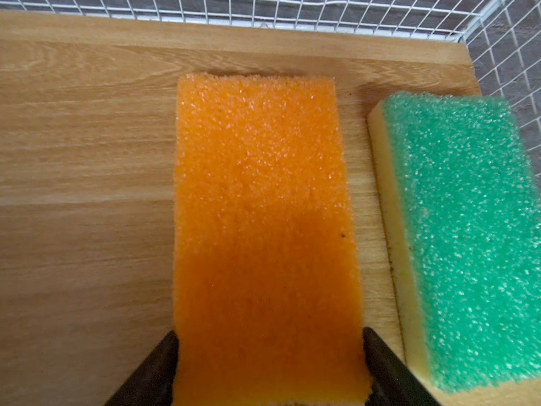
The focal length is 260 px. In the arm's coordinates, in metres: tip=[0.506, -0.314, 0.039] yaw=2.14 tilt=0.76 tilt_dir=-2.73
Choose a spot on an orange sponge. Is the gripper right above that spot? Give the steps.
Orange sponge: pixel (267, 288)
Where the gripper would land: (268, 345)
Gap right in the image ≈ -0.002 m
Gap up in the image ≈ 0.019 m
Image right, in the arm's axes = (cos(yaw), sin(yaw)) = (cos(2.14), sin(2.14)) = (-0.539, 0.842)
Image up, in the arm's axes = (-sin(yaw), cos(yaw)) = (-0.842, -0.539)
Move = gap right × image right + gap up × image up = -0.002 × (-0.539, 0.842) + 0.019 × (-0.842, -0.539) = (-0.015, -0.012) m
Goal = tip + move = (0.506, -0.314) + (-0.015, -0.012) = (0.491, -0.326) m
Distance to move = √((-0.015)² + (-0.012)²) = 0.019 m
Lined up (within 0.02 m)? 0.019 < 0.02, so yes
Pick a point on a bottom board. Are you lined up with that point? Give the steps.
Bottom board: pixel (43, 96)
Where the gripper would land: (268, 345)
Gap right in the image ≈ -0.102 m
Gap up in the image ≈ 0.097 m
Image right, in the arm's axes = (cos(yaw), sin(yaw)) = (cos(2.14), sin(2.14)) = (-0.539, 0.842)
Image up, in the arm's axes = (-sin(yaw), cos(yaw)) = (-0.842, -0.539)
Move = gap right × image right + gap up × image up = -0.102 × (-0.539, 0.842) + 0.097 × (-0.842, -0.539) = (-0.027, -0.138) m
Goal = tip + move = (0.506, -0.314) + (-0.027, -0.138) = (0.479, -0.452) m
Distance to move = √((-0.027)² + (-0.138)²) = 0.141 m
Lined up (within 0.02 m)? 0.141 ≥ 0.02, so no
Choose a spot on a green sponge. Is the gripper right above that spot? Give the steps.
Green sponge: pixel (489, 310)
Where the gripper would land: (268, 345)
Gap right in the image ≈ 0.087 m
Gap up in the image ≈ 0.011 m
Image right, in the arm's axes = (cos(yaw), sin(yaw)) = (cos(2.14), sin(2.14)) = (-0.539, 0.842)
Image up, in the arm's axes = (-sin(yaw), cos(yaw)) = (-0.842, -0.539)
Move = gap right × image right + gap up × image up = 0.087 × (-0.539, 0.842) + 0.011 × (-0.842, -0.539) = (-0.056, 0.067) m
Goal = tip + move = (0.506, -0.314) + (-0.056, 0.067) = (0.450, -0.247) m
Distance to move = √((-0.056)² + 0.067²) = 0.087 m
Lined up (within 0.02 m)? 0.087 ≥ 0.02, so no
